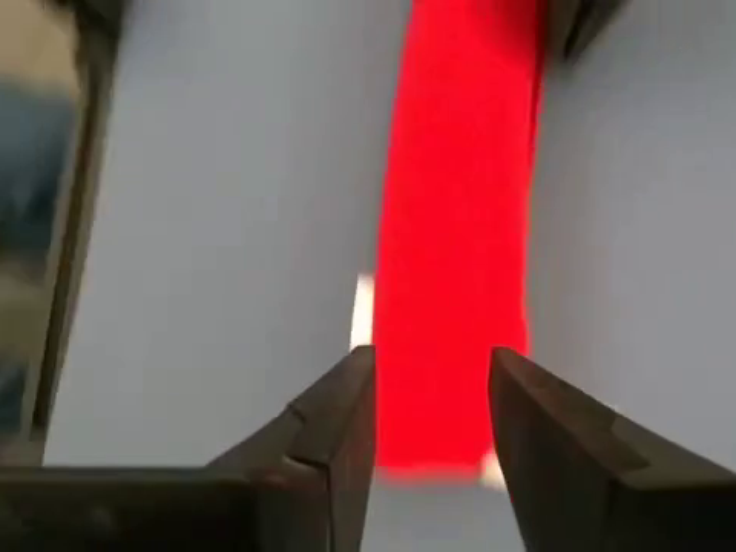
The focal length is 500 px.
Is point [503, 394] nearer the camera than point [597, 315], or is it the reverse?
point [503, 394]
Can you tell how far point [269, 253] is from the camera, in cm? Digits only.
21.2
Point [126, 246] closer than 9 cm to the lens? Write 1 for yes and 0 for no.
0
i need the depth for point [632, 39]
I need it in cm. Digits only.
19.9
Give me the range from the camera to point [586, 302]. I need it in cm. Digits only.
19.3
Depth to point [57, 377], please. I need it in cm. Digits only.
22.0
